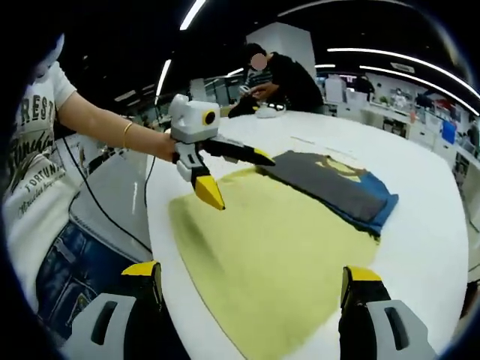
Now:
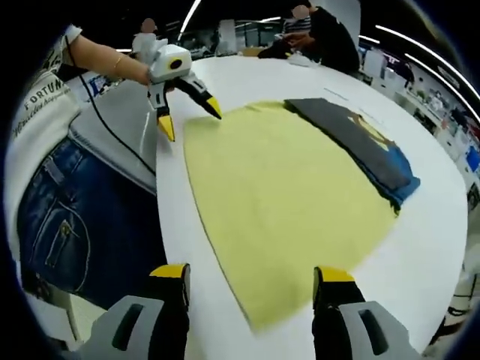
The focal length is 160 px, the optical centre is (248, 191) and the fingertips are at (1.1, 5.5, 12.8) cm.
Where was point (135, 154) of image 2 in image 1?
[129, 234]
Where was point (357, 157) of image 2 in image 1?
[330, 203]
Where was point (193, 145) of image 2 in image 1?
[179, 224]
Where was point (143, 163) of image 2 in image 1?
[139, 242]
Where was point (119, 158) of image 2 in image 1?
[117, 240]
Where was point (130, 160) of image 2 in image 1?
[127, 241]
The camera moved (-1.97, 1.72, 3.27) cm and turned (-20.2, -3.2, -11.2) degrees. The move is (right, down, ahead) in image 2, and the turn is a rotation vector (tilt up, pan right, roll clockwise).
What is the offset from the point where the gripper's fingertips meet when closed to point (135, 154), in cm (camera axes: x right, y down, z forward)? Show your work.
Same point in image 1: (129, 234)
Lens distortion: too large to triangulate
Estimated depth ≈ 21.9 cm
Right of the camera ≈ -19.4 cm
Down from the camera ≈ -6.4 cm
Offset = (right, down, depth) - fingertips = (-19.4, -6.4, 21.9) - (1.1, 5.5, 12.8) = (-20.5, -11.9, 9.1) cm
Between the fingers? no
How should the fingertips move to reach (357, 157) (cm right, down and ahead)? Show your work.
Same point in image 1: (330, 203)
Lens distortion: too large to triangulate
Estimated depth ≈ 21.9 cm
Right of the camera ≈ 18.4 cm
Down from the camera ≈ -5.6 cm
Offset = (right, down, depth) - fingertips = (18.4, -5.6, 21.9) - (1.1, 5.5, 12.8) = (17.3, -11.1, 9.1) cm
Between the fingers? no
